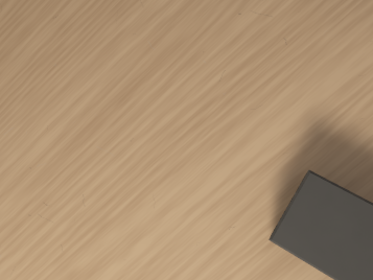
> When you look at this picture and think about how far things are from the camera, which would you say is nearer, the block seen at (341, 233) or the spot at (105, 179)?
the block seen at (341, 233)
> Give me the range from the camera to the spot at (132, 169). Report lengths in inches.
11.7 in
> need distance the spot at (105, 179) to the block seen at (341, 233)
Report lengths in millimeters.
176 mm
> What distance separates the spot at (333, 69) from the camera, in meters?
0.270 m
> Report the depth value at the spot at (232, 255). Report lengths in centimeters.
26.9 cm
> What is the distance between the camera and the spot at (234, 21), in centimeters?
29.3 cm
